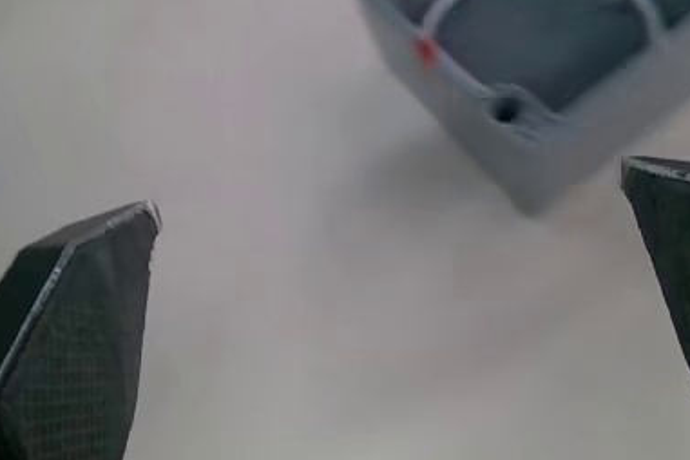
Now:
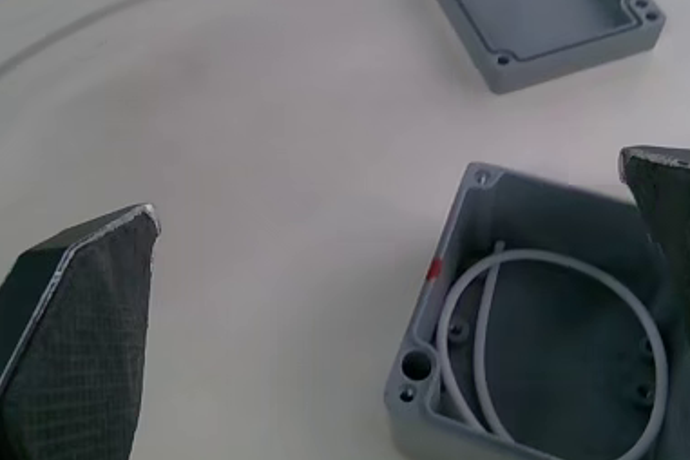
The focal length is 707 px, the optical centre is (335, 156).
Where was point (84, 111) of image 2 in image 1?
out of view
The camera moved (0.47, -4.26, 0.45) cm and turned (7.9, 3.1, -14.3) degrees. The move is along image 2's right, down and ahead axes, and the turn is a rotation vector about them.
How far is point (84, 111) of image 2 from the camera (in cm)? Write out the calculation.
In image 1: out of view, so can't triangulate
Depth by eye: about 27.8 cm
